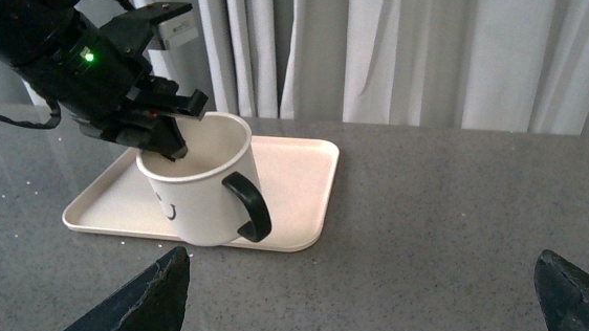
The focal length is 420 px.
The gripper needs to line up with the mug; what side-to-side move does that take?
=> 10.4 cm left.
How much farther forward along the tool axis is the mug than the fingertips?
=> 20.0 cm.
